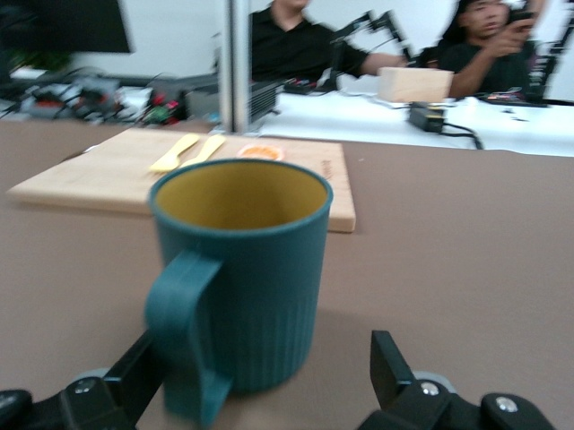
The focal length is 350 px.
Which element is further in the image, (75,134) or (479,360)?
(75,134)

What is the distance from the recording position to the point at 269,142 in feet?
1.659

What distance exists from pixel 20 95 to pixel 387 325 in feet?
2.707

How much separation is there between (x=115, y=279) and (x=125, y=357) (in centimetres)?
13.9

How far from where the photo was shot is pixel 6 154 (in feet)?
1.514

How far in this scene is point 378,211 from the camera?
36.2 cm

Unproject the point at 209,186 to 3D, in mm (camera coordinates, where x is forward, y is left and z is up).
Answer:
(185, 43, 17)

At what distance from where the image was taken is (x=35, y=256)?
26.4 cm

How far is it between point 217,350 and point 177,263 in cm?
5.0

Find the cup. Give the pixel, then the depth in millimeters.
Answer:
[241,278], 130 millimeters

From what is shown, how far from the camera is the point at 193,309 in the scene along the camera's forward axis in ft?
0.372

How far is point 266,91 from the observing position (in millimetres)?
778

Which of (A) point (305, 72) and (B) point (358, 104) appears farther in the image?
(A) point (305, 72)

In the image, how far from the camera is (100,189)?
342 millimetres

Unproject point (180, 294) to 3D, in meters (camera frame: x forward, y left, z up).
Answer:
(0.113, 0.035, -0.024)

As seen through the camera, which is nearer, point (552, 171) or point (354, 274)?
point (354, 274)

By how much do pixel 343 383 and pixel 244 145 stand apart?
0.369 m

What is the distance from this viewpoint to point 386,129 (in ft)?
2.420
